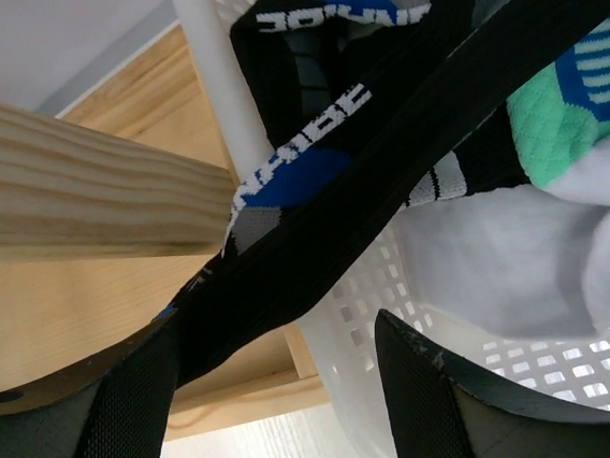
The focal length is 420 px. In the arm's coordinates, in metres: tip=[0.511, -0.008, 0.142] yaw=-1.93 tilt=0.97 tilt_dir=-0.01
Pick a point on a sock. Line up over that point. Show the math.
Sock: at (576, 102)
Spot straight below the gripper: (278, 318)
Gap right in the picture ~ 0.098 m
Gap up in the picture ~ 0.083 m
Picture right, in the arm's axes = (cos(yaw), sin(yaw)) = (cos(-1.93), sin(-1.93)) = (-0.352, -0.936)
Picture up, in the arm's axes = (-sin(yaw), cos(yaw)) = (0.936, -0.352)
Move = gap right * picture right + gap up * picture up = 0.098 * (-0.352, -0.936) + 0.083 * (0.936, -0.352) = (0.043, -0.121) m
Target = tip + move = (0.511, -0.008) + (0.043, -0.121) = (0.554, -0.129) m
Length of the move = sqrt(0.043**2 + (-0.121)**2) = 0.128 m
Lined up before moving (within 0.02 m)? 0.128 >= 0.02, so no
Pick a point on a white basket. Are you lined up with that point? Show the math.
White basket: at (587, 373)
Spot straight below the gripper: (278, 318)
Gap right in the picture ~ 0.103 m
Gap up in the picture ~ -0.022 m
Picture right, in the arm's axes = (cos(yaw), sin(yaw)) = (cos(-1.93), sin(-1.93)) = (-0.352, -0.936)
Picture up, in the arm's axes = (-sin(yaw), cos(yaw)) = (0.936, -0.352)
Move = gap right * picture right + gap up * picture up = 0.103 * (-0.352, -0.936) + (-0.022) * (0.936, -0.352) = (-0.057, -0.089) m
Target = tip + move = (0.511, -0.008) + (-0.057, -0.089) = (0.454, -0.097) m
Length of the move = sqrt((-0.057)**2 + (-0.089)**2) = 0.106 m
Lined up (within 0.02 m)? 0.106 >= 0.02, so no
